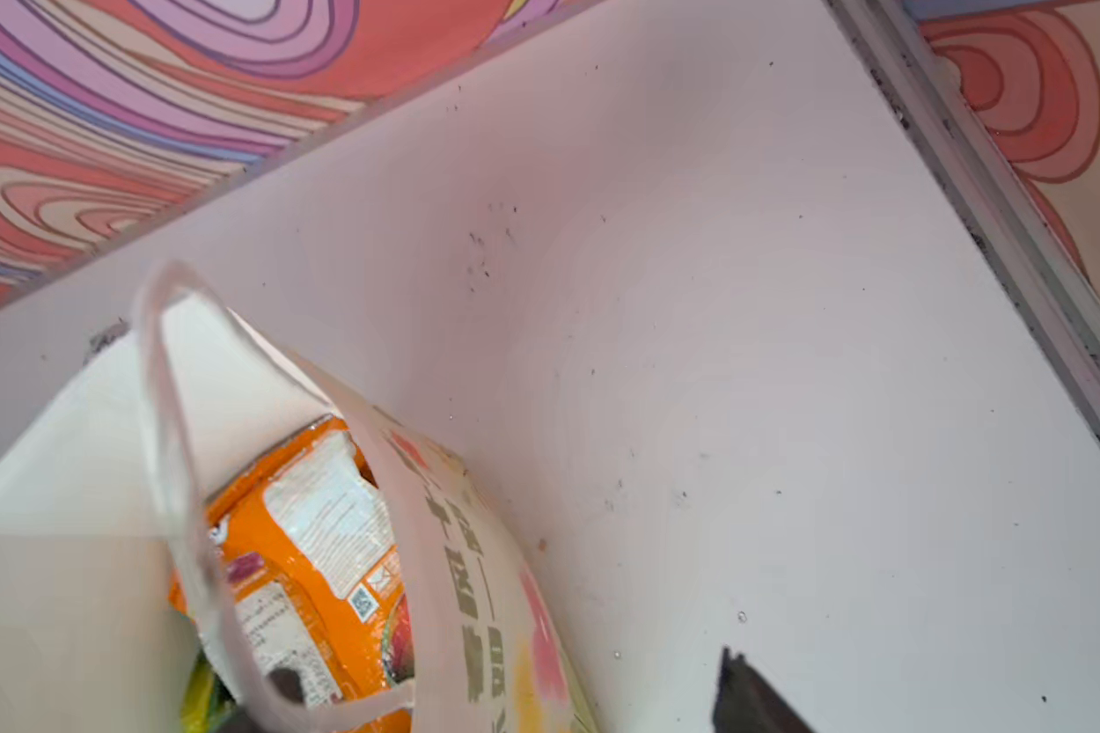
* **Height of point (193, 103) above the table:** 61 millimetres
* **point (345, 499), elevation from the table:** 177 millimetres
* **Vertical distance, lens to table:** 404 millimetres
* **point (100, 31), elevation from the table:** 142 millimetres
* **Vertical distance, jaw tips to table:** 304 millimetres
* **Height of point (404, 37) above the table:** 24 millimetres
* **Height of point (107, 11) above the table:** 152 millimetres
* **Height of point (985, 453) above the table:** 0 millimetres
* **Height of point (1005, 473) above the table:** 0 millimetres
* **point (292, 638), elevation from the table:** 167 millimetres
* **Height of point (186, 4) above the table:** 129 millimetres
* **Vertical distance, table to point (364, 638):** 165 millimetres
